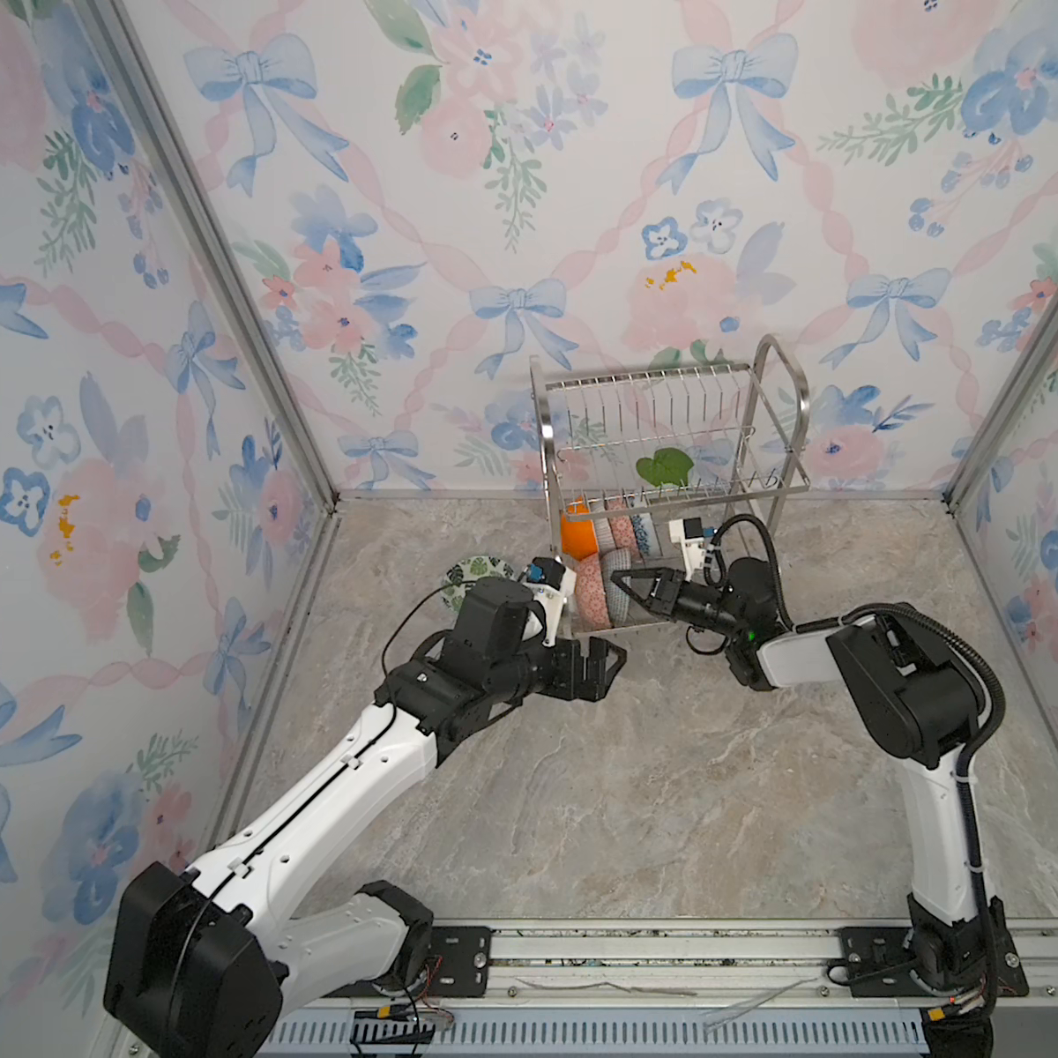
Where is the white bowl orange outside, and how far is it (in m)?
(580, 542), 1.009 m
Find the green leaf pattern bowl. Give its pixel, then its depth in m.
(458, 575), 1.060 m
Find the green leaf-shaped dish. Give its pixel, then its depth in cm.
(667, 465), 88.2 cm
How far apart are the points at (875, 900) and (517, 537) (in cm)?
76.3
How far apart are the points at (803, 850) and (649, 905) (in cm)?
21.0
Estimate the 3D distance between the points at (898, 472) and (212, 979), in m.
1.23
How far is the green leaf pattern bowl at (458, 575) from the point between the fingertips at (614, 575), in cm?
27.9
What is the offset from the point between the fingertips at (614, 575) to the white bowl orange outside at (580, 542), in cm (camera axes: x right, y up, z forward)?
-5.0, 4.9, 7.5
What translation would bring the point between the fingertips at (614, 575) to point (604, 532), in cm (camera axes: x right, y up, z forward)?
-1.4, 6.3, 7.0
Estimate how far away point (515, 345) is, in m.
1.04
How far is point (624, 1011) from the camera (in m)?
0.73
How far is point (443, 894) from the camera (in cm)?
80.2
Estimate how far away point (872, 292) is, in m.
0.97
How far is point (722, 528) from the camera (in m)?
0.90
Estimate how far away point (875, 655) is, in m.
0.61
